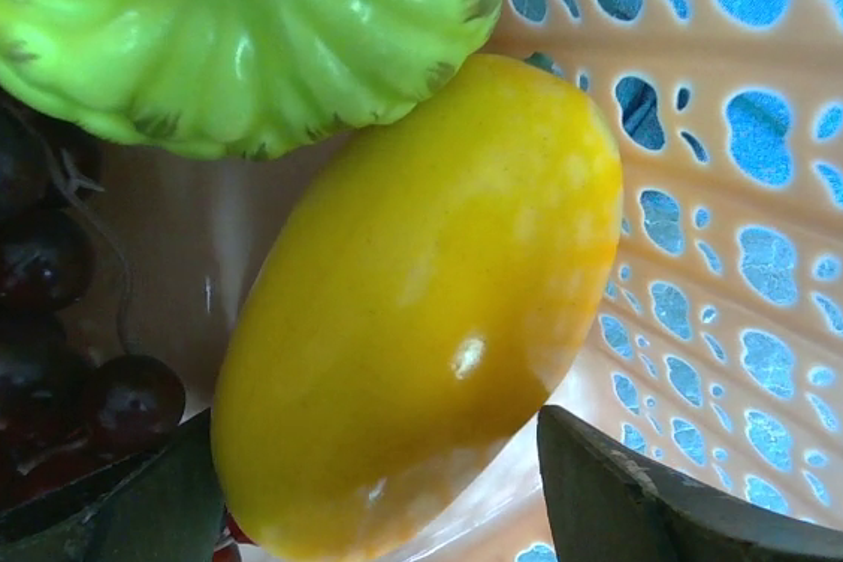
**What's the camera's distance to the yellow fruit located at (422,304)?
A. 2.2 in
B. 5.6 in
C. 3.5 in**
C. 3.5 in

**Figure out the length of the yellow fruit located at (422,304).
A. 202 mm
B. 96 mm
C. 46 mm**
B. 96 mm

